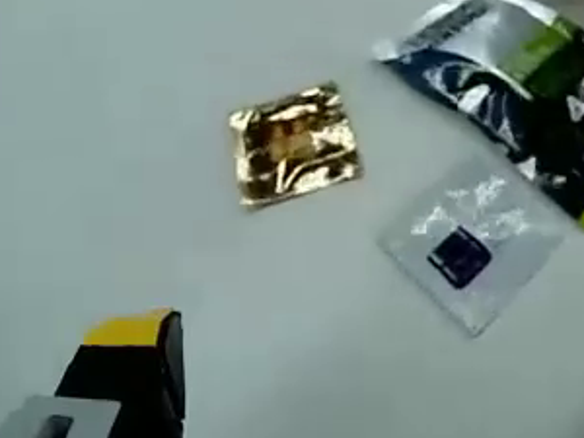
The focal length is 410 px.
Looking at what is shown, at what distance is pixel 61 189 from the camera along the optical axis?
0.815ft

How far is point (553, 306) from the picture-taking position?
0.496 ft

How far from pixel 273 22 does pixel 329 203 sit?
141 millimetres

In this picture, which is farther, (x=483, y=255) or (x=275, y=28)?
(x=275, y=28)

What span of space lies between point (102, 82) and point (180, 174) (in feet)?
0.40

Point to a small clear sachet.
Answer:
(468, 240)

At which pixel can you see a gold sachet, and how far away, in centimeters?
[298, 146], 21.3 centimeters

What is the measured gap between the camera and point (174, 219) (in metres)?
0.22

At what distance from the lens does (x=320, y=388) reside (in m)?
0.17

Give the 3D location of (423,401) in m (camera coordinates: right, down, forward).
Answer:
(0.049, 0.078, 0.154)

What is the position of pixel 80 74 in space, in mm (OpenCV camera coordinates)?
(-180, -103, 292)

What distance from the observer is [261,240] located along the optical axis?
7.86 inches

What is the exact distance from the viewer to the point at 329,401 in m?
0.17

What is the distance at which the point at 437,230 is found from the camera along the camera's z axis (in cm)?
17.9

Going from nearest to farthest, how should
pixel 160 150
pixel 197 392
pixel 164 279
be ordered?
pixel 197 392 < pixel 164 279 < pixel 160 150

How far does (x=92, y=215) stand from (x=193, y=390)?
0.12 m

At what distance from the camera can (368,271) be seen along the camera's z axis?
181 mm

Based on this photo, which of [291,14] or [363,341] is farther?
[291,14]

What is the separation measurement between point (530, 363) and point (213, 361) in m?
0.14

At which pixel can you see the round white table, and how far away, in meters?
(131, 30), 0.297 meters
